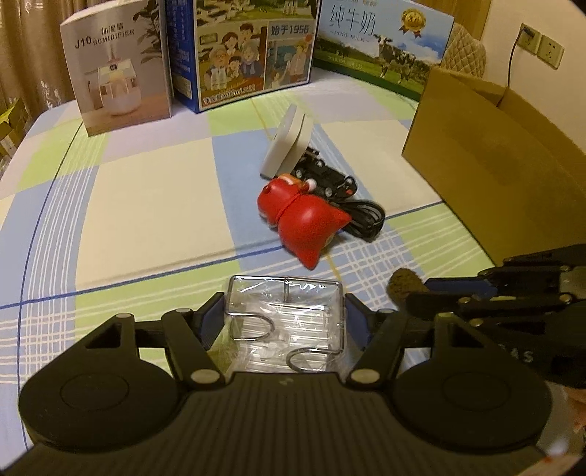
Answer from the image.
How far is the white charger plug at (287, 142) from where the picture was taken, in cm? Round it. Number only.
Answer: 23
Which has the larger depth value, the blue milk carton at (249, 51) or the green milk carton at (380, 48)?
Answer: green milk carton
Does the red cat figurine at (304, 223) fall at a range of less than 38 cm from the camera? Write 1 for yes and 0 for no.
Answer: 1
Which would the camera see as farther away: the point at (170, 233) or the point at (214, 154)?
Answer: point at (214, 154)
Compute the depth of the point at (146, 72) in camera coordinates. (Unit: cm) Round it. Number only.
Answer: 28
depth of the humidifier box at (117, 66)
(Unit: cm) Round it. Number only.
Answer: 25
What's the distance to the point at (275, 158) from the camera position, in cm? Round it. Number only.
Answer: 25
